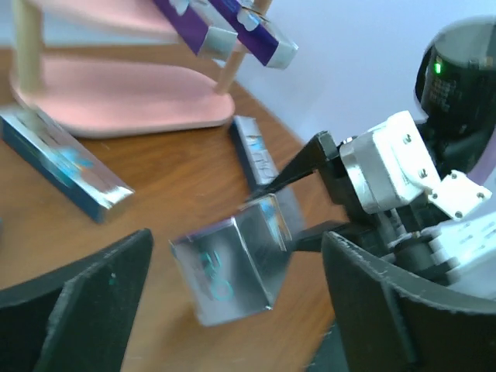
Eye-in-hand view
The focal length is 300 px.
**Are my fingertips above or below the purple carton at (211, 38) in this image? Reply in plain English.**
The fingertips appear below the purple carton at (211, 38) in the image.

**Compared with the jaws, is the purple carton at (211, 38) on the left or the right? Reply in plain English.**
In this image, the purple carton at (211, 38) sits on the gripper's left.

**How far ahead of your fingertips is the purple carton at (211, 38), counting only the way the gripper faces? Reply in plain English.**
Measured along the approach axis, the fingertips are short of the purple carton at (211, 38) by 29.8 centimeters.

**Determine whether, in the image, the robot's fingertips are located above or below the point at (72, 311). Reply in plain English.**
The robot's fingertips appear above the point at (72, 311) in the image.

